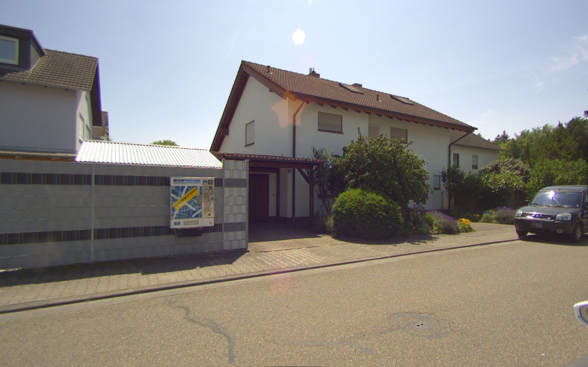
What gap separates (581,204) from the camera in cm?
979

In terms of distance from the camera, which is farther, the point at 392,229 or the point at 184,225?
the point at 392,229

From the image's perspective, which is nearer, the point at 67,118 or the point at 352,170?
the point at 352,170

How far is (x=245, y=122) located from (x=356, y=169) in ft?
30.5

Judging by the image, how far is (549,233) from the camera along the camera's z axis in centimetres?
1089

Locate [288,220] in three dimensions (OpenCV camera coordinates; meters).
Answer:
(-0.36, 1.48, 13.48)

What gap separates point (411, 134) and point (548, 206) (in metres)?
9.46

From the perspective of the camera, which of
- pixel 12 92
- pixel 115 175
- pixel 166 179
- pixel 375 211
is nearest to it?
pixel 115 175

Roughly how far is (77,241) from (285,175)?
873 centimetres

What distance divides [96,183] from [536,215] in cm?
1220

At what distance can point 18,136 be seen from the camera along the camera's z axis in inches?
505

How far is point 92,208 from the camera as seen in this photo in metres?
5.75

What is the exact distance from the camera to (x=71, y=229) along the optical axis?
5609mm

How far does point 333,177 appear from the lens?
40.0ft

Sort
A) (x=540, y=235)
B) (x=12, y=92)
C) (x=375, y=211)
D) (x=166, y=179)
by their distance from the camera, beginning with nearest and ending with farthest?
(x=166, y=179), (x=375, y=211), (x=540, y=235), (x=12, y=92)

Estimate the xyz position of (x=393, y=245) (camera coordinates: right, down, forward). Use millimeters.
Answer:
(2635, 1545, 8127)

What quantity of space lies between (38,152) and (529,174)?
992 inches

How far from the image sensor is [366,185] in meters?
10.0

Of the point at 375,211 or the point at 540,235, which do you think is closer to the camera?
the point at 375,211

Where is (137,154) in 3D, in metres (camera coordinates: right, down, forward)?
(-3.75, -0.70, 7.14)

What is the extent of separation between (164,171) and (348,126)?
34.9ft

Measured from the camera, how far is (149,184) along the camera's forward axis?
6.23 metres

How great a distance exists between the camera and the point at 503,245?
335 inches
